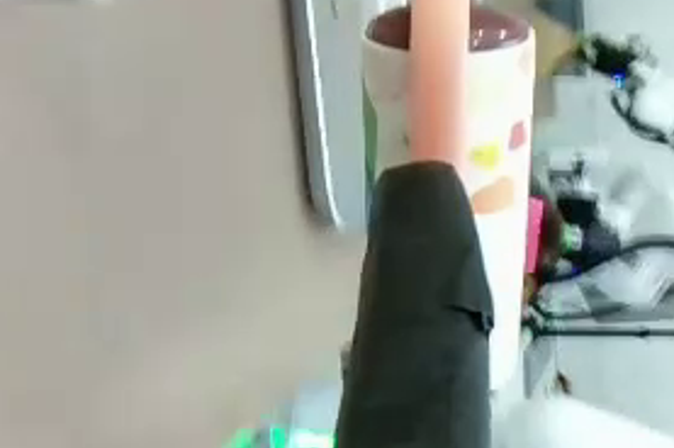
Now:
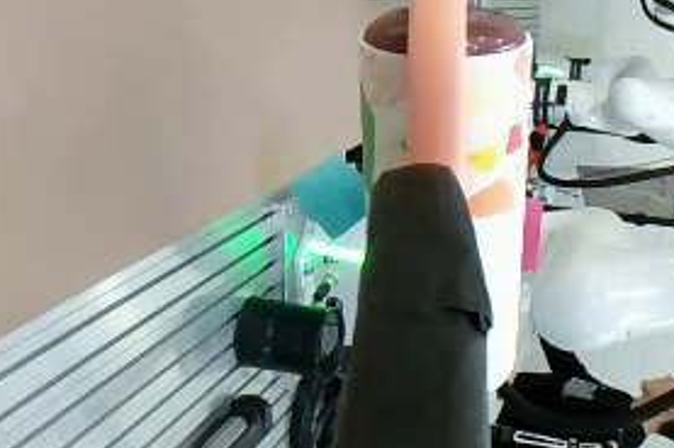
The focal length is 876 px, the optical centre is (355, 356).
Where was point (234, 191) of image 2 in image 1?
out of view
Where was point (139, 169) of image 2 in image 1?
out of view
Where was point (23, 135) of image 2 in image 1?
out of view
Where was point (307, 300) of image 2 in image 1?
out of view
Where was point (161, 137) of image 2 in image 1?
[120, 432]
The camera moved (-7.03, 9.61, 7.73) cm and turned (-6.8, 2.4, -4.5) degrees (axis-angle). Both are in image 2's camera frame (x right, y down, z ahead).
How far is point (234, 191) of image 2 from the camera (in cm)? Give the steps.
In image 1: out of view, so can't triangulate
Depth ≈ 58.7 cm
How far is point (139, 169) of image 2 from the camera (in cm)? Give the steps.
In image 1: out of view, so can't triangulate
Depth ≈ 47.2 cm
